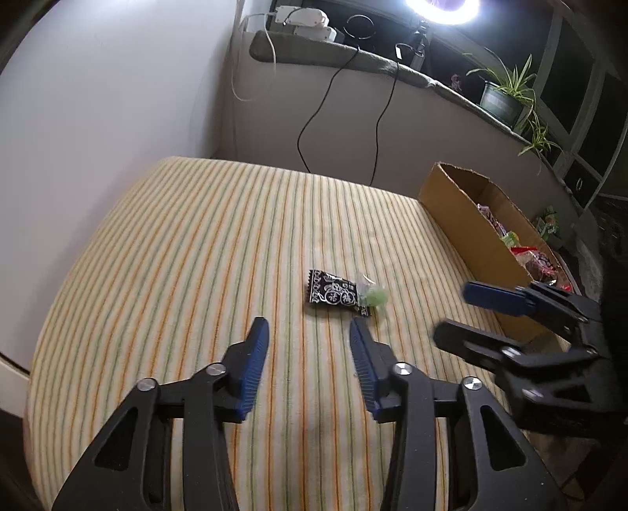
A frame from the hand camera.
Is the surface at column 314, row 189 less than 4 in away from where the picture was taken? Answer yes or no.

no

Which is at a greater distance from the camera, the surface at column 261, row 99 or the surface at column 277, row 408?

the surface at column 261, row 99

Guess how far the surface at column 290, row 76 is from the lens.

about 16.5 in

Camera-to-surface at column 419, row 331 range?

about 6.8 in

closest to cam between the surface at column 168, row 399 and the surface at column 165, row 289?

the surface at column 168, row 399

